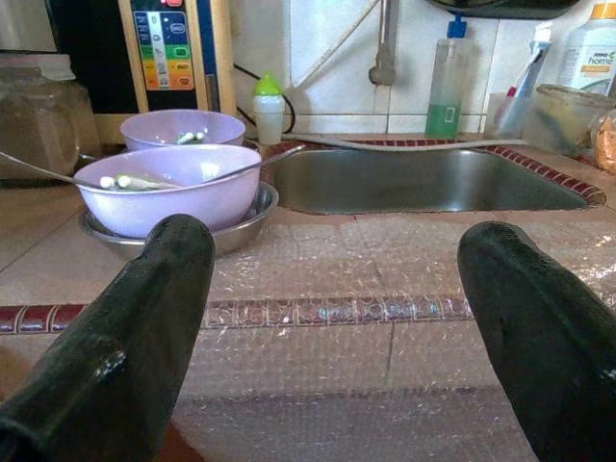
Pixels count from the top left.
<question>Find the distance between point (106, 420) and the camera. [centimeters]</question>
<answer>approximately 5.6 cm</answer>
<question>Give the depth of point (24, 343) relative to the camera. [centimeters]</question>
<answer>approximately 25.5 cm</answer>
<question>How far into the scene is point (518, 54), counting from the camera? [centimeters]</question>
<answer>approximately 73.7 cm</answer>
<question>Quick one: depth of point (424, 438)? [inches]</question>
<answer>approximately 13.1 in</answer>
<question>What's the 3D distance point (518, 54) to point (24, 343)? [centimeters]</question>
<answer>approximately 86.7 cm</answer>
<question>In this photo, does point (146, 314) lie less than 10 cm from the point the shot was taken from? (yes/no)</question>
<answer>yes</answer>
